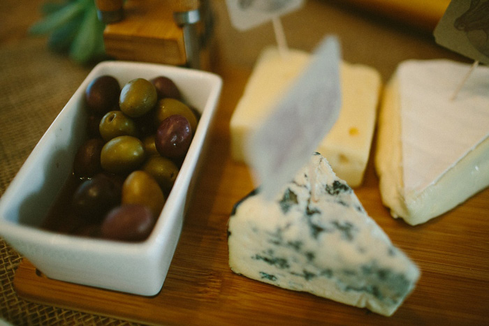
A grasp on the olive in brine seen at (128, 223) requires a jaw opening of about 1.5 centimeters.
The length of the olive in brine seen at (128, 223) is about 2.2 centimeters.
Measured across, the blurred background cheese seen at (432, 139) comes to 6.5 centimeters.
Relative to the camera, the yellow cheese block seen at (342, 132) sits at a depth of 26.0 centimeters.
